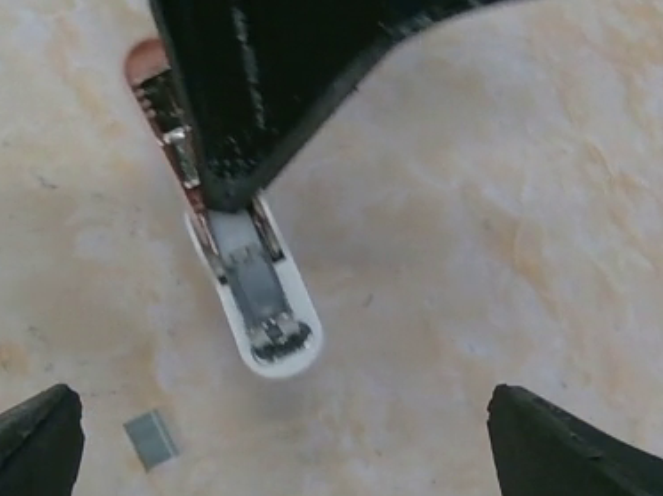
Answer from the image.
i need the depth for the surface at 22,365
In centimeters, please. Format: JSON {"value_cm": 24.4}
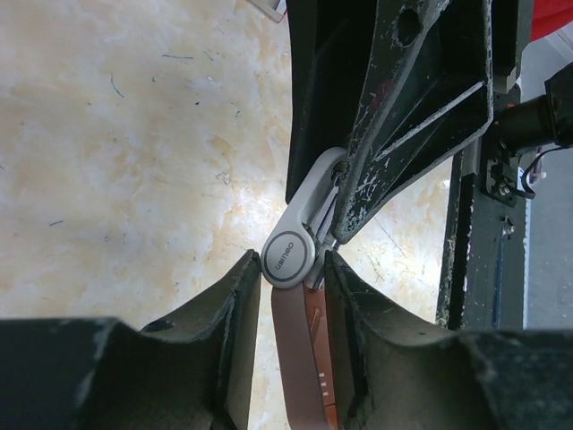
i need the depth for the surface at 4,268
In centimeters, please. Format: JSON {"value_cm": 20.2}
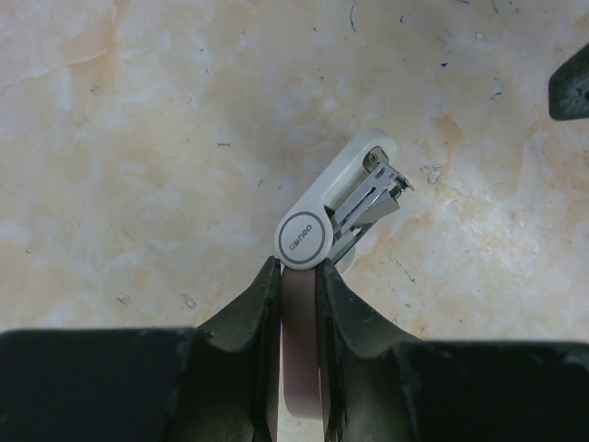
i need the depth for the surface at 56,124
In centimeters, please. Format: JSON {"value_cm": 20.7}
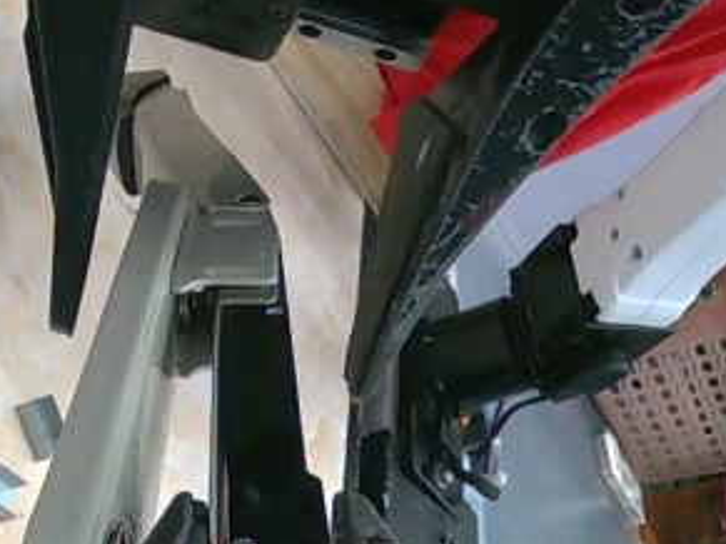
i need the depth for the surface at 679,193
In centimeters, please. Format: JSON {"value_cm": 48.3}
